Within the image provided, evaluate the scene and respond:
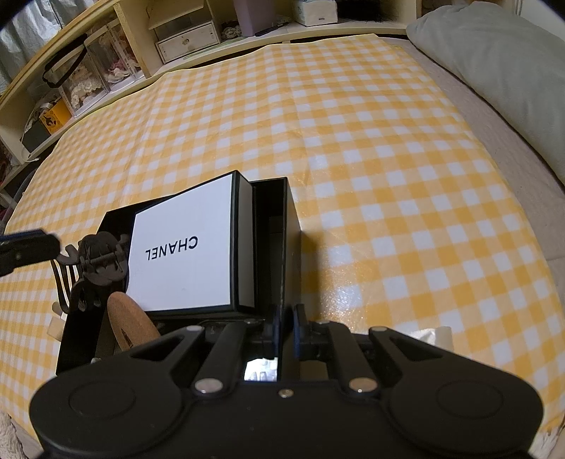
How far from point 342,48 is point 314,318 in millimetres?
515

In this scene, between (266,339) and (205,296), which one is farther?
(205,296)

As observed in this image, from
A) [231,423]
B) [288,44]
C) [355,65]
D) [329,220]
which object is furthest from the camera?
[288,44]

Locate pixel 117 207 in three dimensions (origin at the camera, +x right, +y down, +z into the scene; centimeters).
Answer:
(-24.0, -5.3, 31.0)

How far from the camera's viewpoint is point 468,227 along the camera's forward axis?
0.20 metres

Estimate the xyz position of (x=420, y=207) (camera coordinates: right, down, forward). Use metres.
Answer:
(0.125, -0.036, 0.225)

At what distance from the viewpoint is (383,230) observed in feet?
0.72

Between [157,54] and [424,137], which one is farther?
[157,54]

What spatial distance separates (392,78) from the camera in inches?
13.43

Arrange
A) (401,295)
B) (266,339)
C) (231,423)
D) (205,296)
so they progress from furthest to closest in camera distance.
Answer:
(401,295), (205,296), (266,339), (231,423)

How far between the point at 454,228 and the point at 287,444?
0.23 meters

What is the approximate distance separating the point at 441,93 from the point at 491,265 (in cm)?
29.5

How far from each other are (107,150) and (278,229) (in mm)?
424

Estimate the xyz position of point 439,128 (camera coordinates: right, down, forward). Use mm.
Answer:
(196, -151, 275)

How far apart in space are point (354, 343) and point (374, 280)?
13.0 centimetres

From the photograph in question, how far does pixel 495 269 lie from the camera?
0.18 m

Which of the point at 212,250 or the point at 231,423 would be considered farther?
the point at 212,250

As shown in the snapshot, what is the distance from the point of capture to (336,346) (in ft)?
0.25

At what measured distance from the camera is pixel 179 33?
0.47 meters

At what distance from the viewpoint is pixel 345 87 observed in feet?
1.12

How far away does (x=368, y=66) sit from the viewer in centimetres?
36.9

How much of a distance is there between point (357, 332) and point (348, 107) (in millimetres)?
285

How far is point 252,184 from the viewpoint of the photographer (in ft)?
0.56
